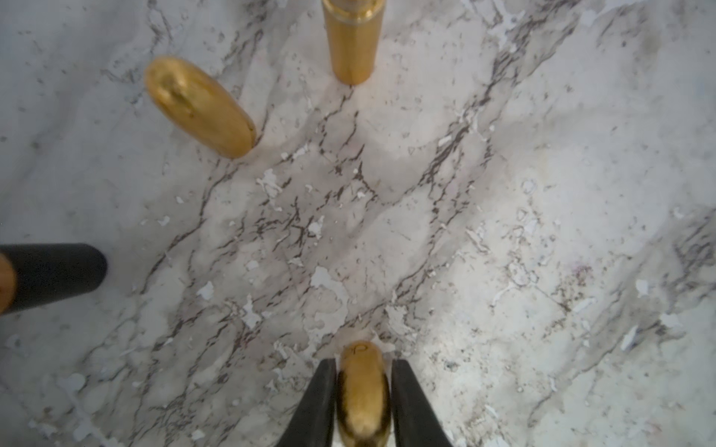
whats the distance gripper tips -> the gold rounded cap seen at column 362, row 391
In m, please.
roughly 0.016 meters
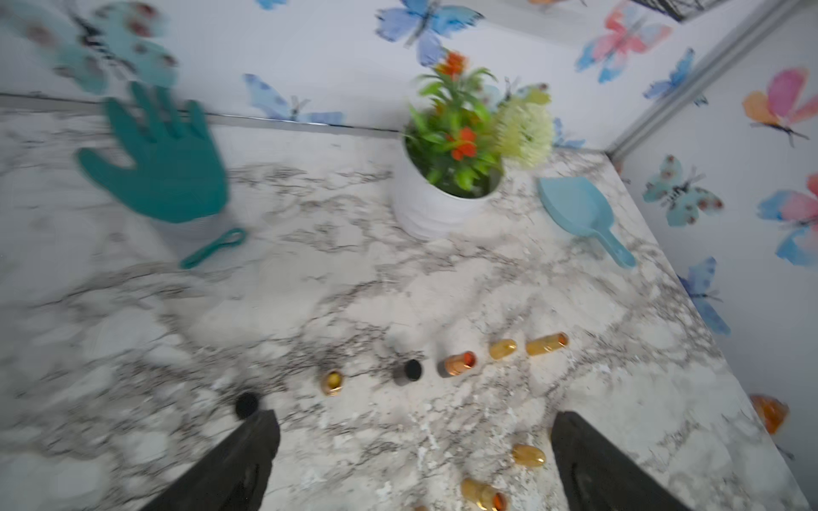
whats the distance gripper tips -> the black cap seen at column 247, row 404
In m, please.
roughly 0.235 meters
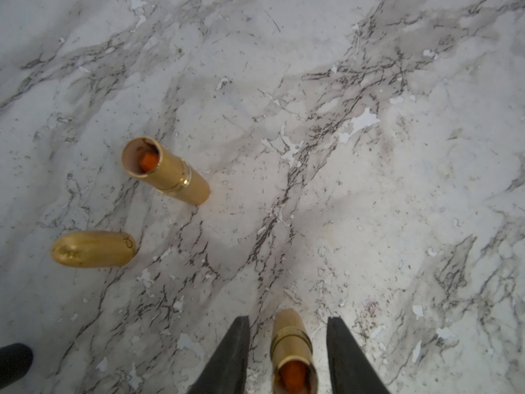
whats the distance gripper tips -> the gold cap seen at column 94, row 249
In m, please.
roughly 0.100 meters
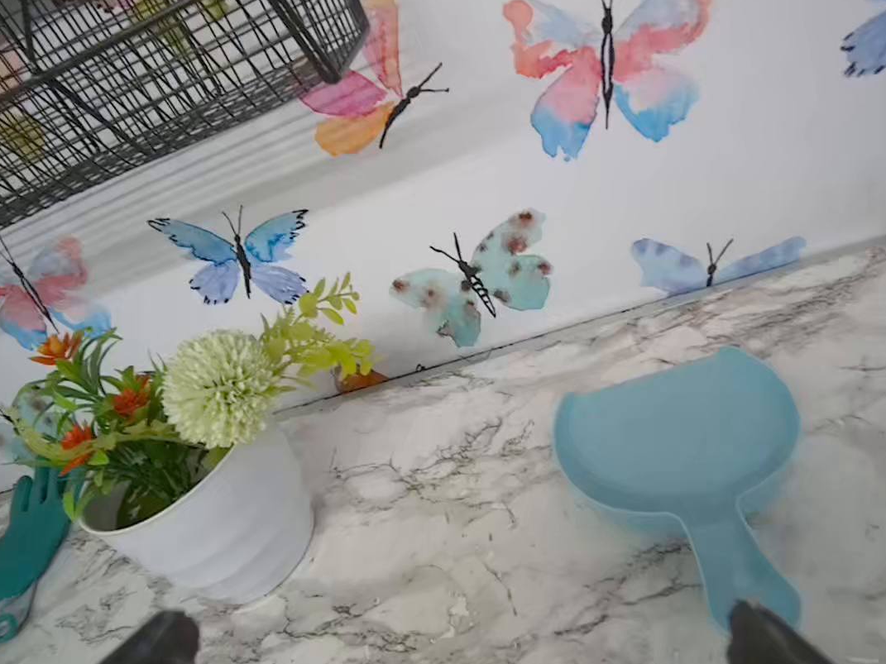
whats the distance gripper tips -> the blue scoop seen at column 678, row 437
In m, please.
roughly 0.297 meters
